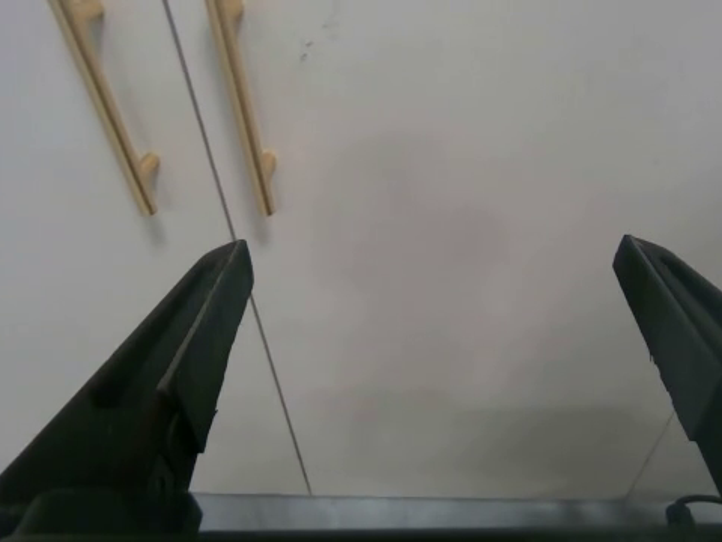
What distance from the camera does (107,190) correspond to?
0.369 m

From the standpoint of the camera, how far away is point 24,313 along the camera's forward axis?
46.1 centimetres

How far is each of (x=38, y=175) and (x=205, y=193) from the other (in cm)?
11.7

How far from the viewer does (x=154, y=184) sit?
363 mm

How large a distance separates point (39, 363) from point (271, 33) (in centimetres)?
41.1

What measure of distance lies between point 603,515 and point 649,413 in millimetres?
309

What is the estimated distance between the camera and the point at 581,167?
0.323 m

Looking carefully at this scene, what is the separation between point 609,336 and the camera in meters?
0.421

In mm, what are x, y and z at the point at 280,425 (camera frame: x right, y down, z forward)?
(-89, 171, 554)

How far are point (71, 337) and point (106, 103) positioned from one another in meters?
0.268

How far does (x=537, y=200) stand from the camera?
342 mm

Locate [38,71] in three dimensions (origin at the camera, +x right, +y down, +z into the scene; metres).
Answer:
(-0.198, -0.122, 0.317)

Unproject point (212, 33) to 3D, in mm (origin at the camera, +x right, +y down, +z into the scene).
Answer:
(-78, -125, 266)

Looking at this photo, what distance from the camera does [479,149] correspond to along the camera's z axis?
322 millimetres

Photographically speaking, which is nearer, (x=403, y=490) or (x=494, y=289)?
(x=494, y=289)

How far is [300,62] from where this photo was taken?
29.8cm

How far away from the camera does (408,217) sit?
362mm

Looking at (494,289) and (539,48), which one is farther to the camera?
(494,289)

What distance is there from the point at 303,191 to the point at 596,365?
0.312 metres

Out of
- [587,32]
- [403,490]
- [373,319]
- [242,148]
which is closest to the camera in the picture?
[587,32]

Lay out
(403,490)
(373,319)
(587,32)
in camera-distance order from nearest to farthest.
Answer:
(587,32) < (373,319) < (403,490)

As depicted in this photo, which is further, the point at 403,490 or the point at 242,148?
the point at 403,490

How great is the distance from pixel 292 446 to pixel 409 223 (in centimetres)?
34.3
